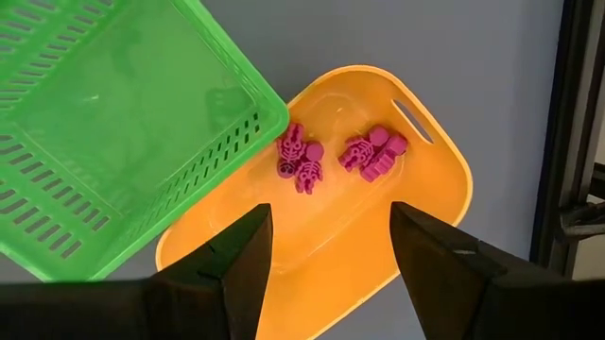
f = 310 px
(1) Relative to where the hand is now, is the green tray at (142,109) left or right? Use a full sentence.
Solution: Relative to my fingers, the green tray at (142,109) is on my left.
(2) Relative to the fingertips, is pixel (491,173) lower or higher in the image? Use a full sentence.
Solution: Pixel (491,173) is higher in the image.
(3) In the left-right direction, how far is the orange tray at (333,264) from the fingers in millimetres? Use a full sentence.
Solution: Centering the tool tip on the orange tray at (333,264) calls for a sideways translation of 11 millimetres right.
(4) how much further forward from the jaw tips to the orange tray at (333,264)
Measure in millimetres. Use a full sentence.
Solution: Along the gripper's pointing direction, the orange tray at (333,264) lies ahead of the fingertips by 72 millimetres.
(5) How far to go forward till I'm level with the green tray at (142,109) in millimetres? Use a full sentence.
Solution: Counting only the direction the gripper points, the green tray at (142,109) is ahead of the jaw tips by 91 millimetres.
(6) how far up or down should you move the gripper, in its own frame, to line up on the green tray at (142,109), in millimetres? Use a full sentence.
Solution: In the tool frame, the vertical correction needed to align with the green tray at (142,109) is 24 millimetres up.
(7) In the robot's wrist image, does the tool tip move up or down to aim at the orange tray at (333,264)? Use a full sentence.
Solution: In my own camera frame, to point at the orange tray at (333,264) I have to go down.
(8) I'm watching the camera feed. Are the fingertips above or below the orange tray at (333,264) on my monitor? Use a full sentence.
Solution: In the shot, the fingertips are above the orange tray at (333,264).
